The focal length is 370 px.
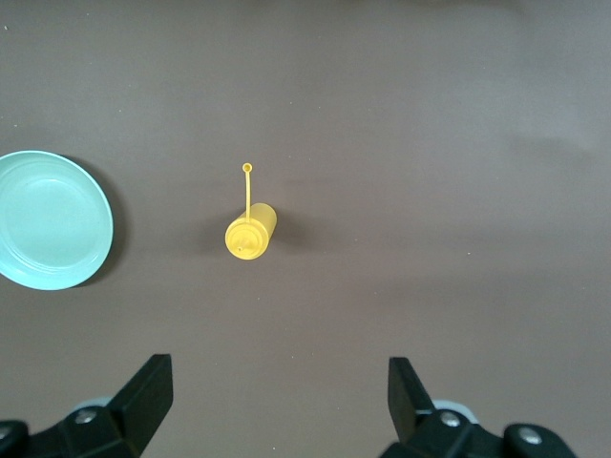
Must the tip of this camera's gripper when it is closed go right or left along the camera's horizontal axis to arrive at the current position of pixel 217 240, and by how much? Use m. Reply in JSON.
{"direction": "left", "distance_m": 0.123}

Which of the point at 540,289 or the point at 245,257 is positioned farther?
the point at 540,289

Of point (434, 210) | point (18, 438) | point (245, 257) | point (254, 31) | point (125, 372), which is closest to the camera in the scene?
point (18, 438)

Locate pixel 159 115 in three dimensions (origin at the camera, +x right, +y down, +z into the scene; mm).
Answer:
(-206, -160, 512)

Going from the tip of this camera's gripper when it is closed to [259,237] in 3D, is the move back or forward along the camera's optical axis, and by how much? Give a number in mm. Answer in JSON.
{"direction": "forward", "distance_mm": 228}

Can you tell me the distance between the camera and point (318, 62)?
50.1cm

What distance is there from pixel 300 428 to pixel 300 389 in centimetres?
7.2

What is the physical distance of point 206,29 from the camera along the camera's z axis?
0.492 meters

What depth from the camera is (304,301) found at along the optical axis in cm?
56.3

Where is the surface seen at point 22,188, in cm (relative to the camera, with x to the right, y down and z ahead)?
(-40.8, -6.0, 52.2)

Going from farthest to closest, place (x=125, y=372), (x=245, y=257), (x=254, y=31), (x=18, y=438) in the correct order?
(x=125, y=372) → (x=254, y=31) → (x=245, y=257) → (x=18, y=438)

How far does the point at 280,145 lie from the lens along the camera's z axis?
520mm

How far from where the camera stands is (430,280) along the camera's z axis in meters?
0.557

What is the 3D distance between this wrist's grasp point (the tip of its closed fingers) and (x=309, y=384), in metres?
0.465

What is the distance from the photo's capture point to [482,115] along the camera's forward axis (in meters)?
0.514

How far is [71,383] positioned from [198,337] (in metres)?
0.223

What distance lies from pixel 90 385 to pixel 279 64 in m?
0.575

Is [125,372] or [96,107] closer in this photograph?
[96,107]

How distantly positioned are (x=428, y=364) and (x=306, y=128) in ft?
1.348

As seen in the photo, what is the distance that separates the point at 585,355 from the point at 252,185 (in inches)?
23.14

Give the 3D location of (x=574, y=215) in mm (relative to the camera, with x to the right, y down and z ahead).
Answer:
(394, -23, 541)

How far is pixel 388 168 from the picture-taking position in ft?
1.726

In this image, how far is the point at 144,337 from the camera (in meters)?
0.572

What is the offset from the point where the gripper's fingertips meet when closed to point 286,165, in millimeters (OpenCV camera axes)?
(-19, -152, 361)

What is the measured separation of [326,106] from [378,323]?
33.2cm

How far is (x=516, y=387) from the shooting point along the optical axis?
594mm

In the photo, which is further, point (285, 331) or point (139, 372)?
point (285, 331)
